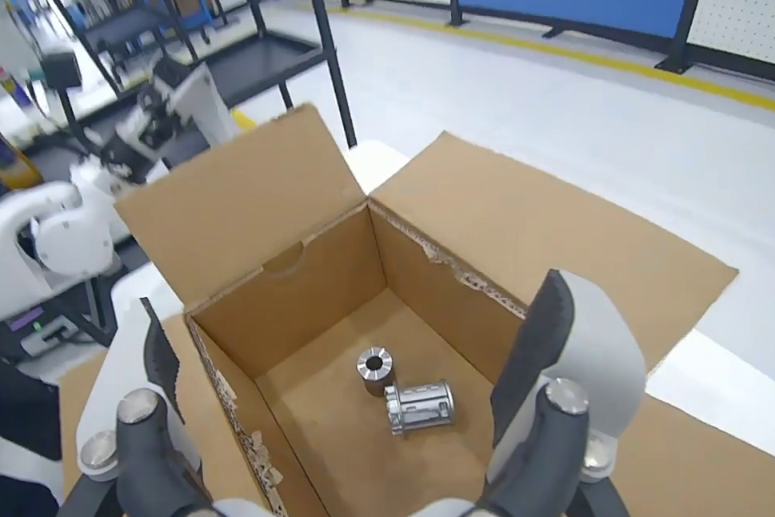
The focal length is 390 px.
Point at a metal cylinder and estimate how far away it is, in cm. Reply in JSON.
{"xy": [417, 407], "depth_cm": 39.3}
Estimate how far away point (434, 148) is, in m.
0.443
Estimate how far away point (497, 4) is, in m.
2.356
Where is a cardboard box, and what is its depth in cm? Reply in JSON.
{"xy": [293, 272], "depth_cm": 43.5}
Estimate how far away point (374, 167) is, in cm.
75.9
